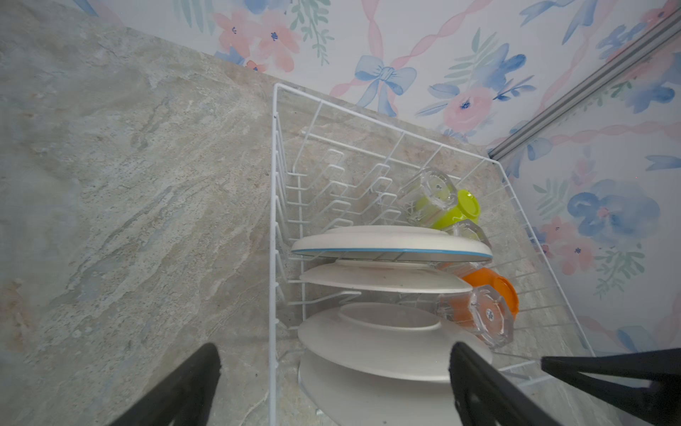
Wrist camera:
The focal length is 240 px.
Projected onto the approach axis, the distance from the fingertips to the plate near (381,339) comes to 6.6 cm.
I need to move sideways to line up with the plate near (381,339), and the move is 3.8 cm right.
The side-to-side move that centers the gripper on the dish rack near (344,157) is 2.3 cm right.
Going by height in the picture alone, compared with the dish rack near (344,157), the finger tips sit lower.
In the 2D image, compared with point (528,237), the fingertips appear lower.
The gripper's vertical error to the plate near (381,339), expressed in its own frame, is 7.6 cm down.
